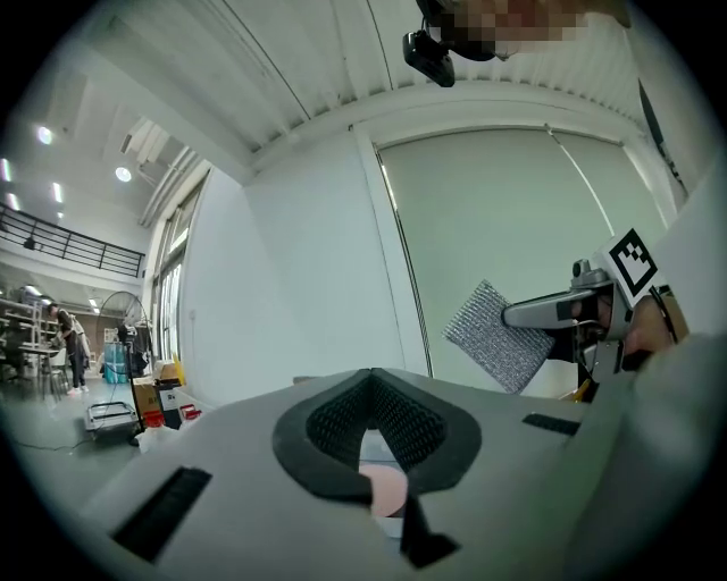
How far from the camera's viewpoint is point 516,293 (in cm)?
78.3

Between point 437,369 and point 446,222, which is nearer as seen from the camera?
point 437,369

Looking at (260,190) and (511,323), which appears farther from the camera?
(260,190)

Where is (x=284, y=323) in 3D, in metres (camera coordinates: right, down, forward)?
(-0.465, 0.208, 0.916)

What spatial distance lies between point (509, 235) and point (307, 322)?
1280 millimetres

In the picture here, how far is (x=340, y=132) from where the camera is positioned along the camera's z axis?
1077 millimetres

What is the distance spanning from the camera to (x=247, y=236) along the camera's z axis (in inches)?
44.60

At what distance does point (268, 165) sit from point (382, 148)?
0.997 m

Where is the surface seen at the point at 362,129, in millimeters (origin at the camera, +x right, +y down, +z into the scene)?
(-22, -1178, 1008)

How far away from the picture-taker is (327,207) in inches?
37.99

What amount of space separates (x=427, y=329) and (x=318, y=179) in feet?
3.842

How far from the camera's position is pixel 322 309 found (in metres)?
0.868

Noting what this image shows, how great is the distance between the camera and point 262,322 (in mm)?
963

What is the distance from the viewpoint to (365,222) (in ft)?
2.887

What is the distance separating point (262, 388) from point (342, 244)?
1009mm

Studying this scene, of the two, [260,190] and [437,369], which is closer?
[437,369]

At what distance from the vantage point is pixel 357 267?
853 mm

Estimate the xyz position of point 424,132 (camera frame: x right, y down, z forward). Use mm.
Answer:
(455, -1217, 1024)

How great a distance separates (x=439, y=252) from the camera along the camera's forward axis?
94.1 centimetres

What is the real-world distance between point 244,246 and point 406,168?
52.08 inches

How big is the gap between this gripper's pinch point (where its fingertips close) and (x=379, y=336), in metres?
0.684

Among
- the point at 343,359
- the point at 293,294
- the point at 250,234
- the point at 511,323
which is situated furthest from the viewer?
the point at 250,234

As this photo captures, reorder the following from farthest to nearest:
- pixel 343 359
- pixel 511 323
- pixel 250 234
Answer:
1. pixel 250 234
2. pixel 343 359
3. pixel 511 323

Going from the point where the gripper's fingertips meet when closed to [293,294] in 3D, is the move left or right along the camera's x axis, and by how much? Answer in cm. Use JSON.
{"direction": "left", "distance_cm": 41.8}

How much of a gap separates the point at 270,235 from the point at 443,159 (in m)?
1.337

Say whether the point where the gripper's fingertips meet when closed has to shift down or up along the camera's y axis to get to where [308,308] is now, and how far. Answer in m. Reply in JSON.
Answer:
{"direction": "down", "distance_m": 0.056}

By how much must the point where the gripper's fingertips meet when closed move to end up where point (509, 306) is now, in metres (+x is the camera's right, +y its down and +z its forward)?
(0.154, -0.032, 0.050)
